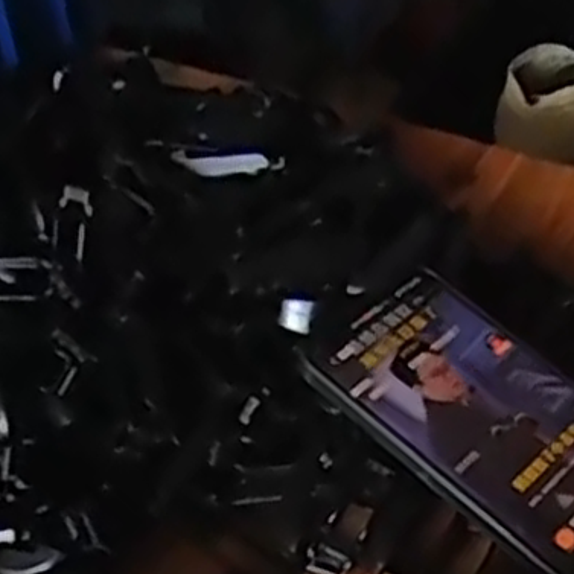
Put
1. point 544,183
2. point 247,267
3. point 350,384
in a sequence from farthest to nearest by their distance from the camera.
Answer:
point 544,183
point 247,267
point 350,384

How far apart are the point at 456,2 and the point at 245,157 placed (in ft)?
3.487

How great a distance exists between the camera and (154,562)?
1.237 feet

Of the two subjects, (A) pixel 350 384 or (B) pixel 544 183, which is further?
(B) pixel 544 183

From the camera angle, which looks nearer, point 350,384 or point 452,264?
point 350,384

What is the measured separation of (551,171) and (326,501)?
10.48 inches

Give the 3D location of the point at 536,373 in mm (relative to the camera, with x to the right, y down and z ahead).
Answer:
(100, 34, 398)

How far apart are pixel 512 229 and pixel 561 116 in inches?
10.97

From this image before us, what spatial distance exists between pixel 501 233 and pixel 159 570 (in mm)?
245

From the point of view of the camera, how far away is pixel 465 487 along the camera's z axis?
1.181ft

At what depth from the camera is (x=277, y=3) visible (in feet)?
3.134

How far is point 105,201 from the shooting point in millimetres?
459

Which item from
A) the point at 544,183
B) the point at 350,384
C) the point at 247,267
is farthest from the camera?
the point at 544,183

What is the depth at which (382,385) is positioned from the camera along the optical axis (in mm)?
385

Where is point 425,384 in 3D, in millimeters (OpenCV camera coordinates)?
(54, 38, 389)

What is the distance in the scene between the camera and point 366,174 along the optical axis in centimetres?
49.8

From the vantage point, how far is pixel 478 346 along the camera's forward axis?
0.406 metres

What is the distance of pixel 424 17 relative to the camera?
1.421 metres

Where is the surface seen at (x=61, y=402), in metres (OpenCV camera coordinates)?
(-0.087, 0.046, 0.401)

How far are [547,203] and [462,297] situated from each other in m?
0.136

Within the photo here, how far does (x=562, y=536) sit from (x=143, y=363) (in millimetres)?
173

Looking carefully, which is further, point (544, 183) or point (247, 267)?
point (544, 183)

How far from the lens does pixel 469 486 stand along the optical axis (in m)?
0.360
